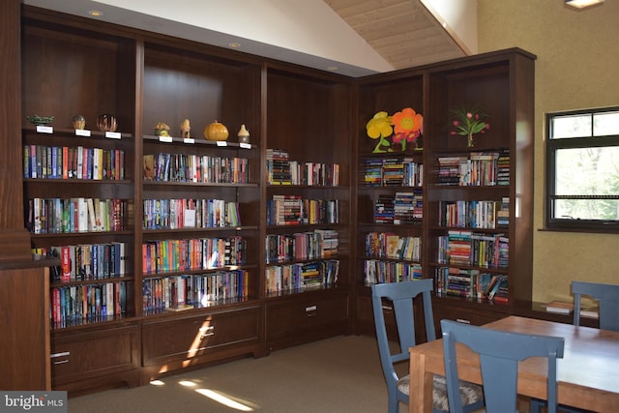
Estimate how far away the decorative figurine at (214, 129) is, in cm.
471.5
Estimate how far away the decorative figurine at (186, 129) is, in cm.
456.6
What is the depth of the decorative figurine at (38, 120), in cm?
384.6
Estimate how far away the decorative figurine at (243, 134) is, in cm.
485.9
